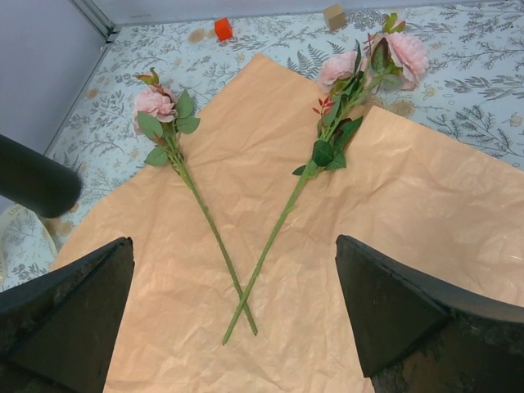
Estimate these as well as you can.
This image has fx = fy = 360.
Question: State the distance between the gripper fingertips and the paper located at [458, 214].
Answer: 300 millimeters

